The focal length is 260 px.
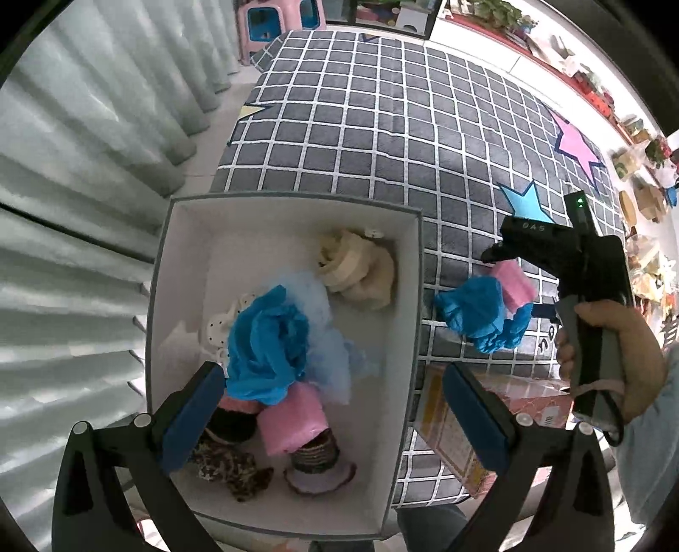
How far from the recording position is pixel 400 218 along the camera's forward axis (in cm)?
19.3

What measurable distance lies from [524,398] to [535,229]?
131 millimetres

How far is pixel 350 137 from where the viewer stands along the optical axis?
11.30 inches

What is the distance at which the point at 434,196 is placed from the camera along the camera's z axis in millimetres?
282

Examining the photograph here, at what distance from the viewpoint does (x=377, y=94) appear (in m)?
0.30

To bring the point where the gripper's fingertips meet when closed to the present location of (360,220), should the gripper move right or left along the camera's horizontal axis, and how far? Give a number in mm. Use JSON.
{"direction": "right", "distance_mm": 24}

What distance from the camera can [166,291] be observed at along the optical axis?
7.21 inches

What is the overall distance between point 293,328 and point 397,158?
24.1cm

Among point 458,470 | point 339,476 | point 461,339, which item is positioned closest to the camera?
point 458,470

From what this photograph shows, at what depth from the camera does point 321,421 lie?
7.37 inches

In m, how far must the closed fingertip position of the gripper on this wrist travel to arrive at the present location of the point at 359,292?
0.10

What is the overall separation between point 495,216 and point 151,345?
397 mm

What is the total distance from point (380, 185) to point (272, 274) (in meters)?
0.16

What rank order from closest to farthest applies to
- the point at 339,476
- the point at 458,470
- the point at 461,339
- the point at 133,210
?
the point at 458,470 → the point at 339,476 → the point at 461,339 → the point at 133,210

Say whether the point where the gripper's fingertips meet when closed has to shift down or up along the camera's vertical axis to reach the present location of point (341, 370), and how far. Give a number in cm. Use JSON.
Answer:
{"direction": "down", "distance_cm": 3.5}

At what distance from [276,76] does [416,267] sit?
36.5 cm

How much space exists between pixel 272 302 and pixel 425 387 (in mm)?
180

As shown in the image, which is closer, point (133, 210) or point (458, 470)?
point (458, 470)

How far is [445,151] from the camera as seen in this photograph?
0.952 ft

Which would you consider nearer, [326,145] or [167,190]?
[326,145]

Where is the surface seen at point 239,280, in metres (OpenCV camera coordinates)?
(-0.098, -0.010, 0.262)

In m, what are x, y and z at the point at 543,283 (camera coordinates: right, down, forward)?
(0.293, -0.009, 0.275)

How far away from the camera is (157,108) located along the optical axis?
545 mm

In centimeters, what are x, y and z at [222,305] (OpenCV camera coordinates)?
(-11.7, 1.7, 25.8)

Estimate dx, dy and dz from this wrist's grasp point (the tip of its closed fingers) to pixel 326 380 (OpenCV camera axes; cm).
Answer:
(-0.5, 4.4, 8.5)

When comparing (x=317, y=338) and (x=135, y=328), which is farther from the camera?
(x=135, y=328)

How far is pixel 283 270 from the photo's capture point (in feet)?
0.86
